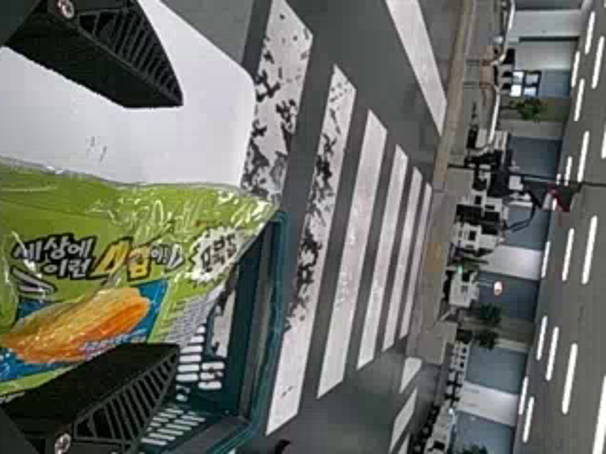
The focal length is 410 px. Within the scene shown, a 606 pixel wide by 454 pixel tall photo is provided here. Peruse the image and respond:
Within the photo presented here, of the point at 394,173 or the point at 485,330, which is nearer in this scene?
the point at 394,173

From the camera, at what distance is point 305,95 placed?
7.312 ft

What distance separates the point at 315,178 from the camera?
2500mm

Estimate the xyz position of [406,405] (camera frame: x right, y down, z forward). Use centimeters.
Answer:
(185.1, 320.3, 720.4)

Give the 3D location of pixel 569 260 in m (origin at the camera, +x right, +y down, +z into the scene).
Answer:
(6.098, 0.762, 8.909)

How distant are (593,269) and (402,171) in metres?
4.77

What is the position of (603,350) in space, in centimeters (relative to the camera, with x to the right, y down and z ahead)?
(424.0, 175.9, 544.3)

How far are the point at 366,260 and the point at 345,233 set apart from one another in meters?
0.67

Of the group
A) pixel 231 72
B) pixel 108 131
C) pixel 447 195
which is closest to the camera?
pixel 108 131

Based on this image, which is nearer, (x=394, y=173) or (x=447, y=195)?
(x=394, y=173)

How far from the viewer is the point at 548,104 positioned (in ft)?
40.45

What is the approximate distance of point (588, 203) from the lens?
7.90 metres

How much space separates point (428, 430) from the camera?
385.78 inches

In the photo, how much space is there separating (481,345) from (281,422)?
39.324 feet

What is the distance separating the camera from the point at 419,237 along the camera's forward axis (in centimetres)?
581.7

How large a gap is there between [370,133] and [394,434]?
538.8cm

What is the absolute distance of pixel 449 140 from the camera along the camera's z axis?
20.240ft

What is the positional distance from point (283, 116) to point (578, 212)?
29.697 feet

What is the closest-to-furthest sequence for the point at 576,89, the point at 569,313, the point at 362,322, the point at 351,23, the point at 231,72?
the point at 231,72 → the point at 351,23 → the point at 362,322 → the point at 569,313 → the point at 576,89

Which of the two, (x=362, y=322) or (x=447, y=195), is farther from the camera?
(x=447, y=195)

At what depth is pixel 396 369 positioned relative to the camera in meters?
5.78

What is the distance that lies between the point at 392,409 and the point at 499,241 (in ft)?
16.68

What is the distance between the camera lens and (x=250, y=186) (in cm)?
191.3
